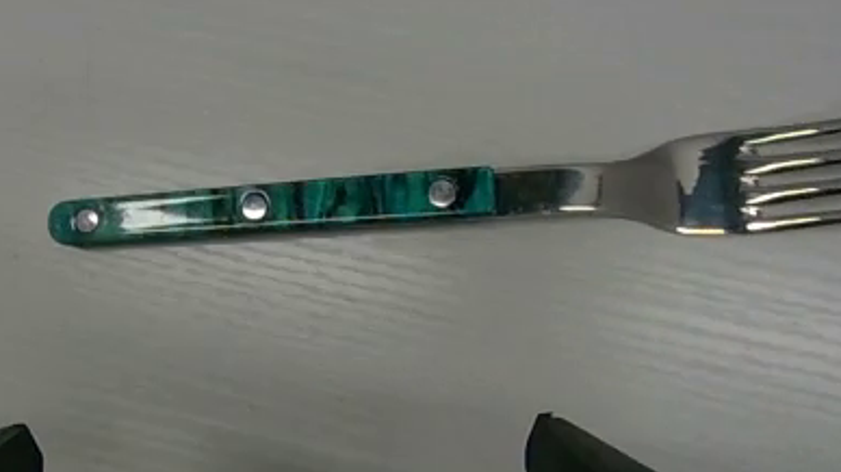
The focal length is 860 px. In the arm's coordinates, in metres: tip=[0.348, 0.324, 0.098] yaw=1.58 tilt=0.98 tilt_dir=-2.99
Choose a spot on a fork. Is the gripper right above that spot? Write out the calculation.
Fork: pixel (733, 182)
Where the gripper would land: (348, 432)
Gap right in the image ≈ 0.092 m
Gap up in the image ≈ 0.055 m
Image right, in the arm's axes = (cos(yaw), sin(yaw)) = (cos(1.58), sin(1.58)) = (-0.009, 1.000)
Image up, in the arm's axes = (-sin(yaw), cos(yaw)) = (-1.000, -0.009)
Move = gap right * image right + gap up * image up = 0.092 * (-0.009, 1.000) + 0.055 * (-1.000, -0.009) = (-0.056, 0.092) m
Goal = tip + move = (0.348, 0.324) + (-0.056, 0.092) = (0.292, 0.416) m
Length of the move = sqrt((-0.056)^2 + 0.092^2) = 0.108 m
Lined up (within 0.02 m)? 0.108 >= 0.02, so no
